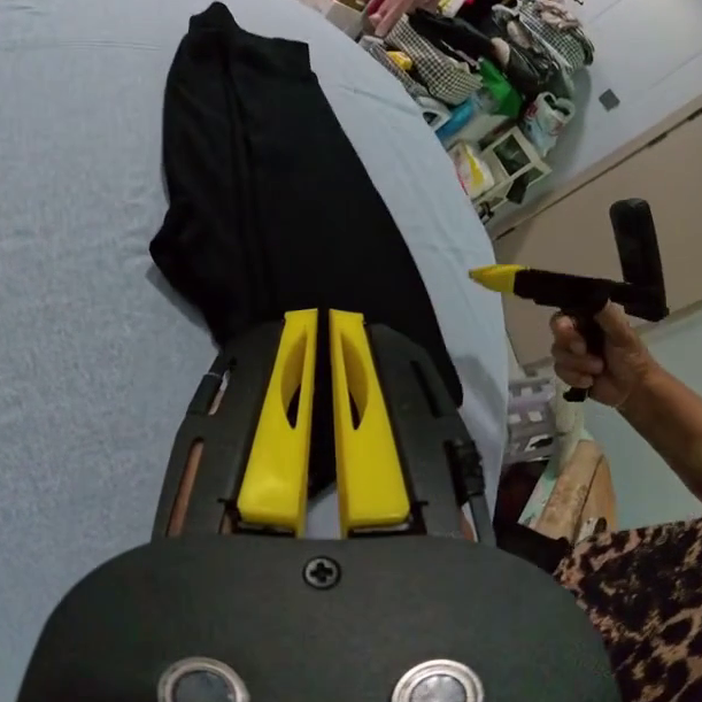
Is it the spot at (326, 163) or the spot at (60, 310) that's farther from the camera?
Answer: The spot at (326, 163).
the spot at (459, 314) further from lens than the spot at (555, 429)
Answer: Nope.
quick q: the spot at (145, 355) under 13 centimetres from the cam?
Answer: Nope.
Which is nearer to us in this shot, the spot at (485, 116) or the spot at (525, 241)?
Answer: The spot at (485, 116).
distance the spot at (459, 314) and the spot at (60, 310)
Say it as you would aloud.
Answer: Thirty-nine centimetres.
